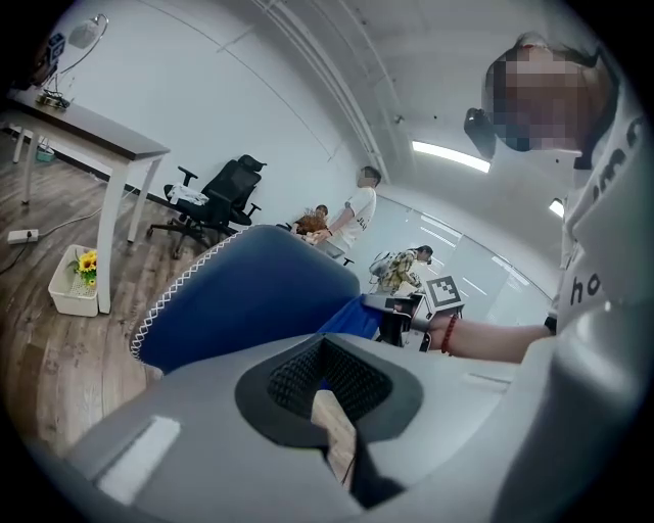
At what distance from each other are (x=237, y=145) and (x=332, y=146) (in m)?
1.754

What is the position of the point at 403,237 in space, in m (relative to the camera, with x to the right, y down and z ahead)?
(1.672, -0.413, 2.982)

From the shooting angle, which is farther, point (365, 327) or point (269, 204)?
point (269, 204)

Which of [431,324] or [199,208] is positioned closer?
[431,324]

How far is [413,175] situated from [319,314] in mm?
4139

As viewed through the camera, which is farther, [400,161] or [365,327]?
[400,161]

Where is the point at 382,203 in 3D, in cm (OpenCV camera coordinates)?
(142.6, -128.2, 343.1)

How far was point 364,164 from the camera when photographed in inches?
132.57

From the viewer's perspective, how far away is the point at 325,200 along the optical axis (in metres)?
3.180

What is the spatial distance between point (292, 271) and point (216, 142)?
2411 millimetres

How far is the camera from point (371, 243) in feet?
10.827

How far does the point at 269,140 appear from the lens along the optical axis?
1914 millimetres

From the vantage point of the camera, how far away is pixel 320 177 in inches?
110.67

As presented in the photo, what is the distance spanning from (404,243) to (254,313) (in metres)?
3.271

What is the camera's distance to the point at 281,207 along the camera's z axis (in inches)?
103.91

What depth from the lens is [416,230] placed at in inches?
113.01

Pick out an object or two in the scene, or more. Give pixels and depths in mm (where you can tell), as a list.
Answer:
- cloth [352,317]
- backrest [236,297]: 193 mm

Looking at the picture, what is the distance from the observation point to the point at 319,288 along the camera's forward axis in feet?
0.919
